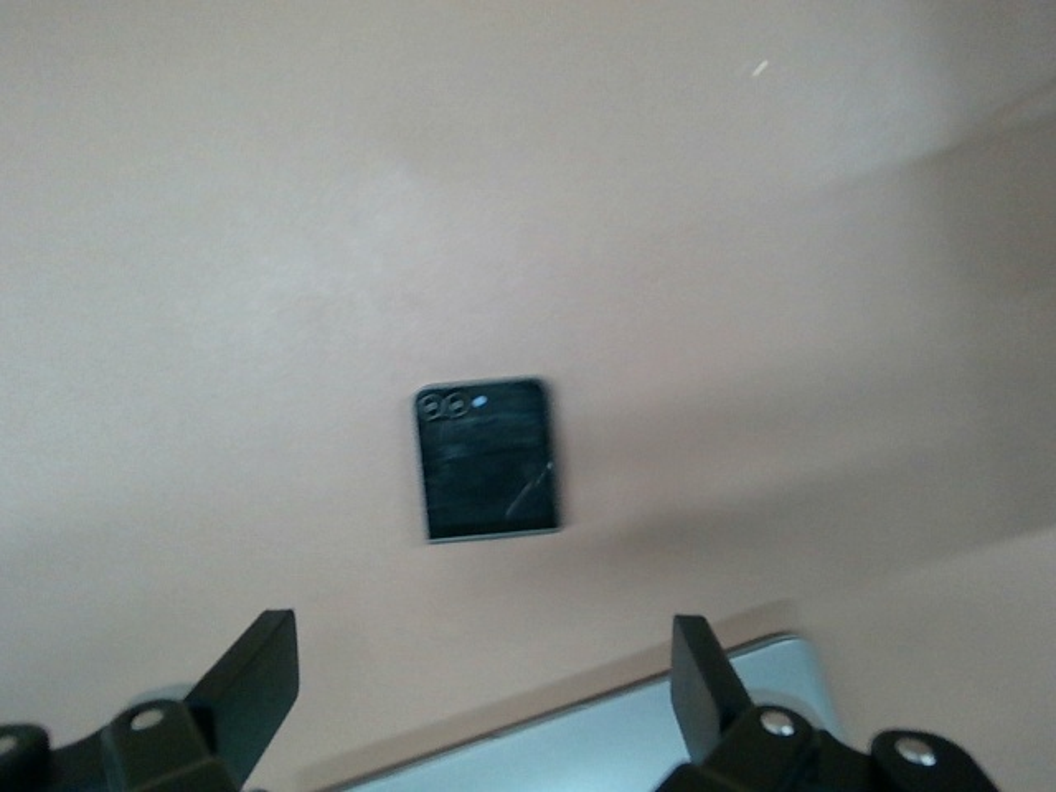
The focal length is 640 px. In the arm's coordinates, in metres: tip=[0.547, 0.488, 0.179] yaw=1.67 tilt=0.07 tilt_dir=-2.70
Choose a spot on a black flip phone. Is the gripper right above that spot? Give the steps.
Black flip phone: pixel (489, 479)
Going straight down, the gripper lands at: (517, 491)
Offset right in the image ≈ -0.014 m
Offset up in the image ≈ 0.006 m
Image right, in the arm's axes = (cos(yaw), sin(yaw)) = (cos(1.67), sin(1.67)) = (-0.099, 0.995)
Image up, in the arm's axes = (-sin(yaw), cos(yaw)) = (-0.995, -0.099)
Move = offset right × image right + offset up × image up = -0.014 × (-0.099, 0.995) + 0.006 × (-0.995, -0.099) = (-0.005, -0.015) m
New position = tip + move = (0.547, 0.488) + (-0.005, -0.015) = (0.542, 0.473) m
Distance to move = √((-0.005)² + (-0.015)²) = 0.016 m
Lined up (within 0.02 m)? 0.016 < 0.02, so yes
